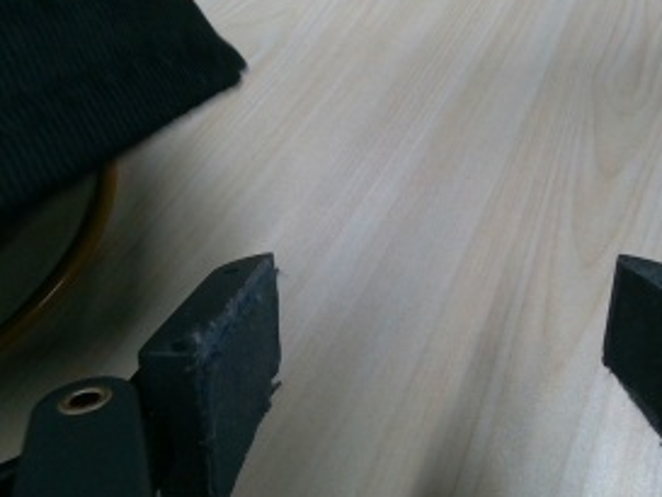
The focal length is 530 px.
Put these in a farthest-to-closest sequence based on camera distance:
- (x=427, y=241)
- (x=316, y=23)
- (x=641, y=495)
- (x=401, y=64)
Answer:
(x=316, y=23) > (x=401, y=64) > (x=427, y=241) > (x=641, y=495)

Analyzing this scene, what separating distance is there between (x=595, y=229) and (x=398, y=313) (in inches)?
3.02

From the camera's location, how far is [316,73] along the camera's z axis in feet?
0.765

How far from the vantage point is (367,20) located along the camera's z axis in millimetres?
254

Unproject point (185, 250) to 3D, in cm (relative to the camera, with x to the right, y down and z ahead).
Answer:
(-4.8, 0.1, 18.4)

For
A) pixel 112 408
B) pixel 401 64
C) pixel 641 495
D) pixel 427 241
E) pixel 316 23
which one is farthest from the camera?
pixel 316 23

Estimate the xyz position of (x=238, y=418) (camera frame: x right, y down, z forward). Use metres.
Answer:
(-0.014, 0.026, 0.084)

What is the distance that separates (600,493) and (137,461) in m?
0.120

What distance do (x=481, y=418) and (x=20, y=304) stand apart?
145 mm

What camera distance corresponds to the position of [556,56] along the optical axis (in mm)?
230

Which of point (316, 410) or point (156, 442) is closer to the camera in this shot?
point (156, 442)

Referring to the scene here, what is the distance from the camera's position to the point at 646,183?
18.3 centimetres

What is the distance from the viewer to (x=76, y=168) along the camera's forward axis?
6.1 cm

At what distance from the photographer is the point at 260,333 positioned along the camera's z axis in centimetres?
9.4

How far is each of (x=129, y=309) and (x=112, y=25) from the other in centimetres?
11.9

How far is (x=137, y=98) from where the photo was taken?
6.8cm

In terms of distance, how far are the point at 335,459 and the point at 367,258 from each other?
0.065 meters

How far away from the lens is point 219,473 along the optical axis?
7.6cm

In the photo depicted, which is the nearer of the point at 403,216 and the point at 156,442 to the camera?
the point at 156,442

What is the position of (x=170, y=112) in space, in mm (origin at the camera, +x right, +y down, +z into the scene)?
(-20, -17, 70)

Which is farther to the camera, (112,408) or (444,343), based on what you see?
(444,343)

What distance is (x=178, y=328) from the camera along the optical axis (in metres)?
0.078
